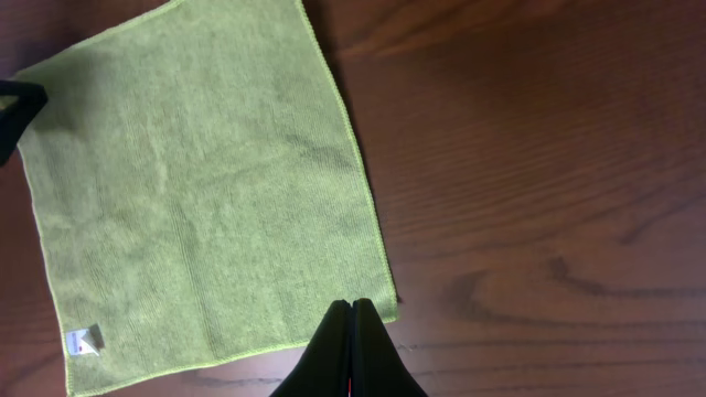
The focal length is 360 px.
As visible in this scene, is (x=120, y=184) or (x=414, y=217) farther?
(x=120, y=184)

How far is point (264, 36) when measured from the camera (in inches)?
11.56

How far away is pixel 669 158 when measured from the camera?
10.03 inches

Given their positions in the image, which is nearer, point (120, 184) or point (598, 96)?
point (598, 96)

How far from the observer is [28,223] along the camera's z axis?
12.80 inches

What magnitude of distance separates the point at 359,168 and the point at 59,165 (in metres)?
0.273

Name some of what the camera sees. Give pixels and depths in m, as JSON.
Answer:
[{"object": "tag", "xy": [83, 342], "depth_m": 0.318}]

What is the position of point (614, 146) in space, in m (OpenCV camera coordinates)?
(0.194, -0.037, 0.259)

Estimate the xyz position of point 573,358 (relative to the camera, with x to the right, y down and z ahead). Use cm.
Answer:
(16.7, 12.1, 26.4)

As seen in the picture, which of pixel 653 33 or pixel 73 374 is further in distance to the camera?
pixel 73 374

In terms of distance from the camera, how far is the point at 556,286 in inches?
10.45

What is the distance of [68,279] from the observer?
1.048 ft

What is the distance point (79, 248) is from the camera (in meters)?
0.318

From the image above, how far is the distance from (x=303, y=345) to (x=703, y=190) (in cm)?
31.7

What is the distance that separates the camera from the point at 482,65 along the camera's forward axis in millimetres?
272

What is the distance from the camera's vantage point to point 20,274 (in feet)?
1.073

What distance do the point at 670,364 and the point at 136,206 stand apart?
0.434m

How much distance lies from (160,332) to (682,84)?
451 mm
